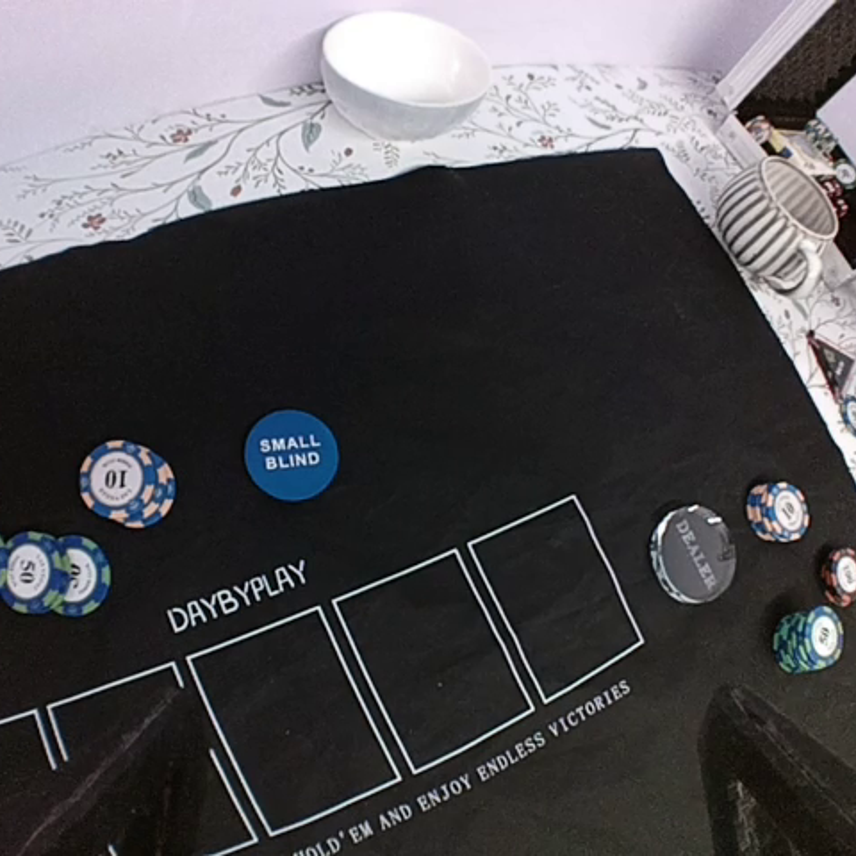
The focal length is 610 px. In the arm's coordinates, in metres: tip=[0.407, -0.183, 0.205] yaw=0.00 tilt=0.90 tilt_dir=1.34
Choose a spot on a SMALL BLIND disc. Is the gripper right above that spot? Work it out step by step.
SMALL BLIND disc: at (291, 453)
Where the gripper would land: (339, 690)
Gap right in the image ≈ -0.031 m
Gap up in the image ≈ 0.117 m
Image right, in the arm's axes = (cos(yaw), sin(yaw)) = (cos(0.00), sin(0.00)) = (1.000, 0.000)
Image up, in the arm's axes = (-sin(yaw), cos(yaw)) = (0.000, 1.000)
Move = gap right × image right + gap up × image up = -0.031 × (1.000, 0.000) + 0.117 × (0.000, 1.000) = (-0.031, 0.117) m
Target = tip + move = (0.407, -0.183) + (-0.031, 0.117) = (0.376, -0.066) m
Distance to move = √((-0.031)² + 0.117²) = 0.121 m
Lined up (within 0.02 m)? 0.121 ≥ 0.02, so no
